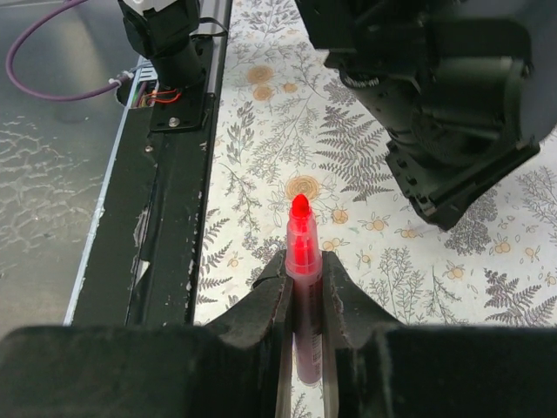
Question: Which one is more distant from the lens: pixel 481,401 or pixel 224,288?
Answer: Pixel 224,288

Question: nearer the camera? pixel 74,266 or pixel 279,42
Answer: Pixel 74,266

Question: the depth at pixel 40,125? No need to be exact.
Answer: 56 cm

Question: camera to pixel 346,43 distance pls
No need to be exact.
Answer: 20 cm

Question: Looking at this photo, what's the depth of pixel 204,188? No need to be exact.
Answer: 47 cm

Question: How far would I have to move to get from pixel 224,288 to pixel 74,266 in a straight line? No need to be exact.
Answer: 17 cm

